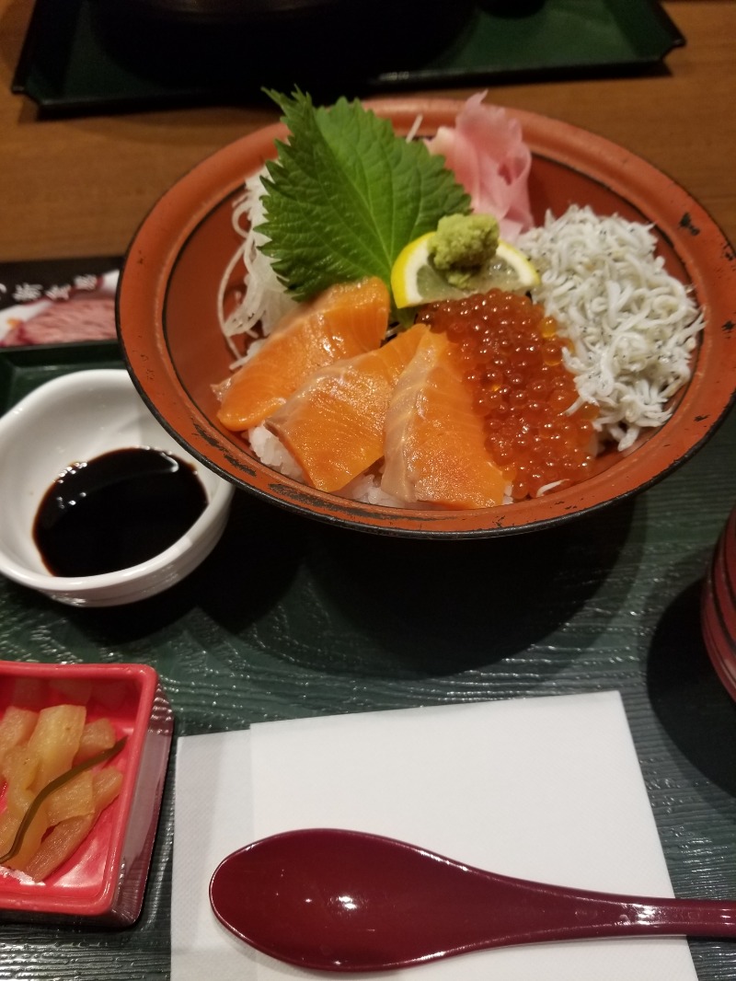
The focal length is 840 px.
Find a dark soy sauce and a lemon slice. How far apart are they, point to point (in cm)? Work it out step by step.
Dark soy sauce: at (116, 511), depth ≈ 28.7 cm
Lemon slice: at (436, 286), depth ≈ 28.8 cm
Difference in the image plane ≈ 13.3 cm
Depth difference = 28.8 - 28.7 = 0.1 cm
Straight-line distance = √(difference in the image plane² + depth difference²) = √(13.3² + 0.1²) = 13.3 cm
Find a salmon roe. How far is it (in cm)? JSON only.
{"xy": [520, 387], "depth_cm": 26.4}
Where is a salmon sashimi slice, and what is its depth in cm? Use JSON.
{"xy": [438, 433], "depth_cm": 24.8}
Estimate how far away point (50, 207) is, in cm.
40.2
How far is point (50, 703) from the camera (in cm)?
24.7
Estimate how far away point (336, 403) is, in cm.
25.9
